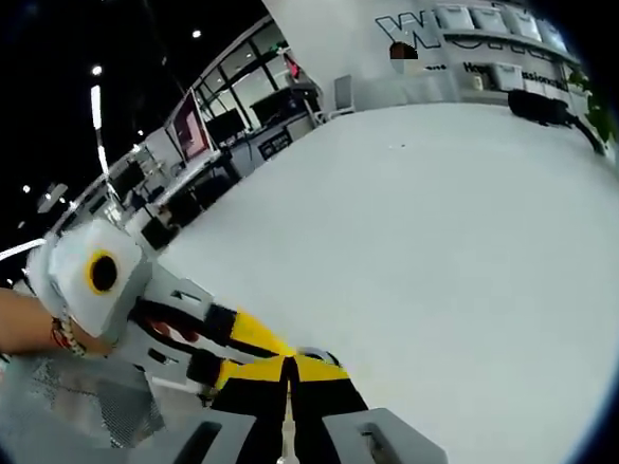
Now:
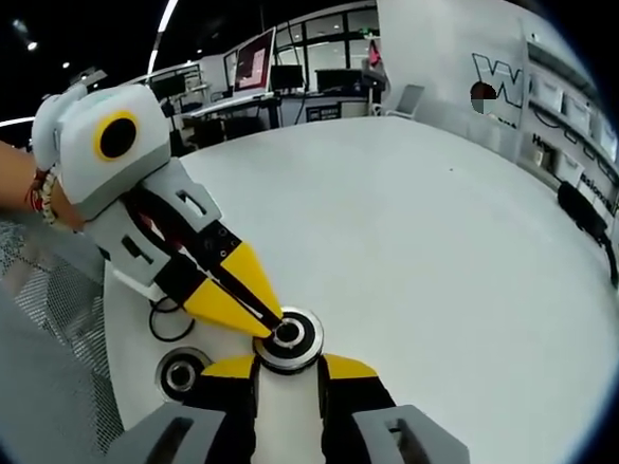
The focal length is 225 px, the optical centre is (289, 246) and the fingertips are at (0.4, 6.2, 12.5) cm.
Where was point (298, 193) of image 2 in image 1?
[277, 241]
